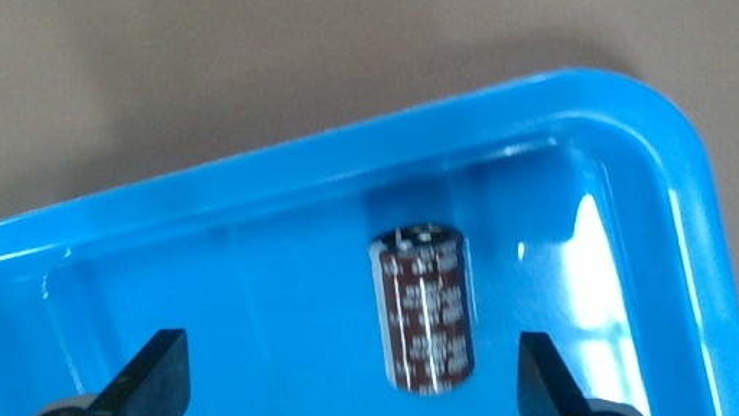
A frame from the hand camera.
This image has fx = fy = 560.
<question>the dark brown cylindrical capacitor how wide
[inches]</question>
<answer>1.1</answer>
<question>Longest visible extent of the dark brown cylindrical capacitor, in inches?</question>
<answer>2.0</answer>
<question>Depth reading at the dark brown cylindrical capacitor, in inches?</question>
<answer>6.6</answer>
